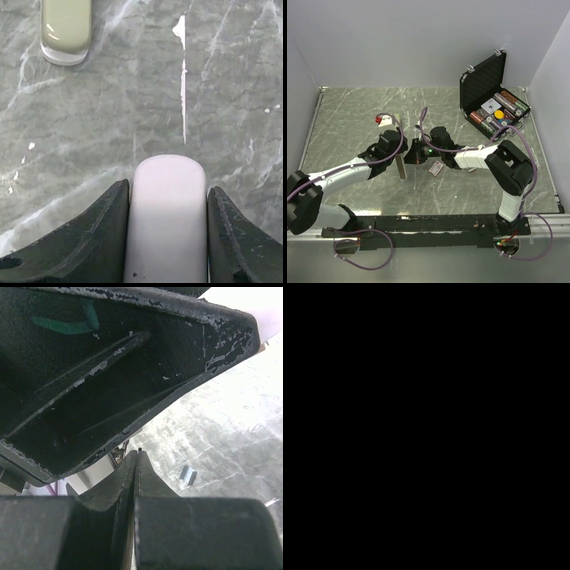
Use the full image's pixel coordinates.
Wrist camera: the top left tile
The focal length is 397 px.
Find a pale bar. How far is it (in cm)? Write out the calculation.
Pixel: (166, 247)
Opposite edges: (124, 271), (206, 271)
Span in pixels = 206 - 124 = 82 px
Physical span ~ 2.6 cm
Depth = focal length * physical span / span in pixels = 397 * 2.6 / 82 = 12.6 cm
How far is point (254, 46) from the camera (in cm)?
31.6
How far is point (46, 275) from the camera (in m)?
0.064
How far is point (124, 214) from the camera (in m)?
0.131
